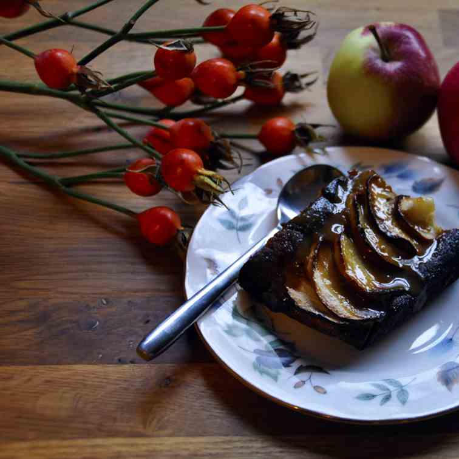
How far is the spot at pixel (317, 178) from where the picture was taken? 22.1 inches
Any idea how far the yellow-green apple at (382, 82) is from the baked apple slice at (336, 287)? 6.2 inches
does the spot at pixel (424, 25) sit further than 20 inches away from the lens Yes
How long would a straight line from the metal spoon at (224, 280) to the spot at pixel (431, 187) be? 5.8 inches
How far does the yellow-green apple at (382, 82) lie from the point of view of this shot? 22.7 inches
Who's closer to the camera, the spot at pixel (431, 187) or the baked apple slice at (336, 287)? The baked apple slice at (336, 287)
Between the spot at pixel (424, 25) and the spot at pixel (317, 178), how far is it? 7.6 inches
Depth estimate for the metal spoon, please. 19.7 inches
